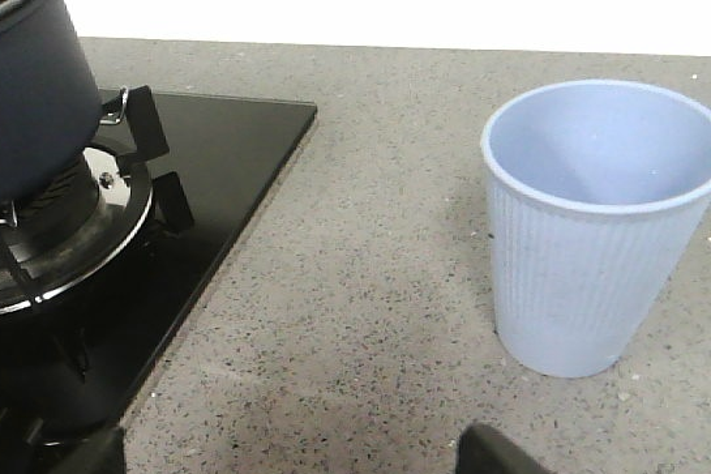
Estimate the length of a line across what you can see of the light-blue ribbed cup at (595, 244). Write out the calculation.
Real size ≈ 12.4 cm
Edge pixels: (595, 80), (595, 374)
Size in pixels = 374 − 80 = 294 px
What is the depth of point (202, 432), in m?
0.299
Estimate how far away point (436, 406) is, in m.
0.290
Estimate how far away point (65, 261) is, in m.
0.380
